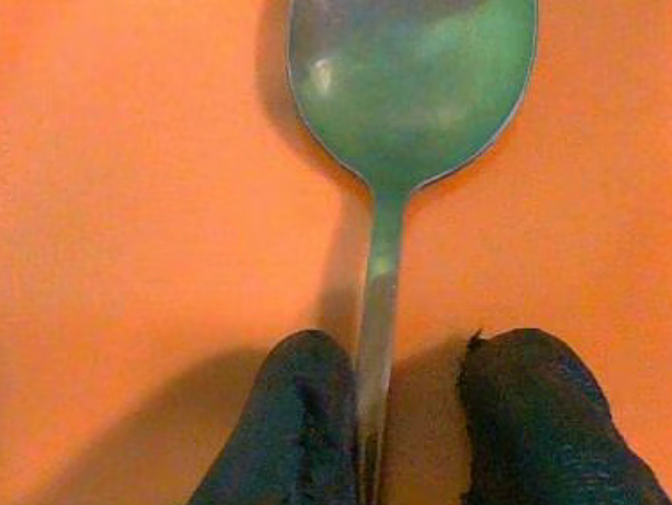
Prompt: Give the pixel coordinates of a metal spoon.
Response: column 410, row 20

Prompt: I need the actual distance from the spot at column 528, row 316 to the spot at column 122, row 473, not the on-screen one. Use m.
Response: 0.063m.

Prompt: How far away does the spot at column 599, row 463 sit from the point where this was shot, in m?
Response: 0.065m.

